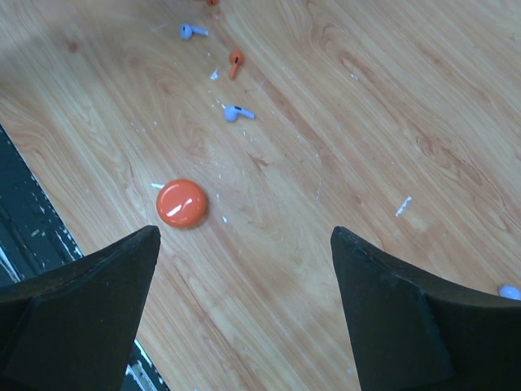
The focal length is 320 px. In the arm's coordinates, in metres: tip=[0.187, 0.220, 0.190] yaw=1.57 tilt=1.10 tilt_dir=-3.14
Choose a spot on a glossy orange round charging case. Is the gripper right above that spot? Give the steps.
Glossy orange round charging case: pixel (181, 204)
Going straight down, the gripper lands at: (251, 254)
Error right in the picture: about -0.069 m
Error up in the picture: about 0.048 m
Picture right, in the arm's axes = (cos(yaw), sin(yaw)) = (cos(1.57), sin(1.57)) = (0.001, 1.000)
Picture up, in the arm's axes = (-sin(yaw), cos(yaw)) = (-1.000, 0.001)
Move = error right * picture right + error up * picture up = -0.069 * (0.001, 1.000) + 0.048 * (-1.000, 0.001) = (-0.048, -0.069) m
Goal = tip + move = (0.187, 0.220) + (-0.048, -0.069) = (0.139, 0.151) m
Distance to move = sqrt((-0.048)^2 + (-0.069)^2) = 0.084 m
Lined up (within 0.02 m)? 0.084 >= 0.02, so no
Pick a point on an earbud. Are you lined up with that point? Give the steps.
Earbud: pixel (187, 30)
Going straight down, the gripper lands at: (251, 254)
Error right in the picture: about -0.076 m
Error up in the picture: about 0.254 m
Picture right, in the arm's axes = (cos(yaw), sin(yaw)) = (cos(1.57), sin(1.57)) = (0.001, 1.000)
Picture up, in the arm's axes = (-sin(yaw), cos(yaw)) = (-1.000, 0.001)
Move = error right * picture right + error up * picture up = -0.076 * (0.001, 1.000) + 0.254 * (-1.000, 0.001) = (-0.254, -0.076) m
Goal = tip + move = (0.187, 0.220) + (-0.254, -0.076) = (-0.067, 0.144) m
Distance to move = sqrt((-0.254)^2 + (-0.076)^2) = 0.265 m
Lined up (within 0.02 m)? 0.265 >= 0.02, so no
